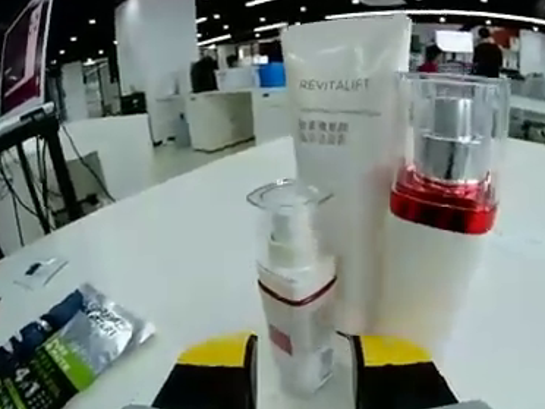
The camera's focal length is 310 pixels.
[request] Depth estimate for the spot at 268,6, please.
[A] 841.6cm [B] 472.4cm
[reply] B
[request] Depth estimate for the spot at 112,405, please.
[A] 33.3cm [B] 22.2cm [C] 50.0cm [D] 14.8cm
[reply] D
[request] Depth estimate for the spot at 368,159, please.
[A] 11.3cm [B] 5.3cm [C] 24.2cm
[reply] A
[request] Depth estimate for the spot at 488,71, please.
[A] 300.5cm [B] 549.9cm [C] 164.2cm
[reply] A
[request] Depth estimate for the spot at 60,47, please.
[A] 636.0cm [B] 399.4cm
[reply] B
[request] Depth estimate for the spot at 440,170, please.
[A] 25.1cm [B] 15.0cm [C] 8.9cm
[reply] C
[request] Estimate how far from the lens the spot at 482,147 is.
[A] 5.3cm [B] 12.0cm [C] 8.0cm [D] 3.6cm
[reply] C
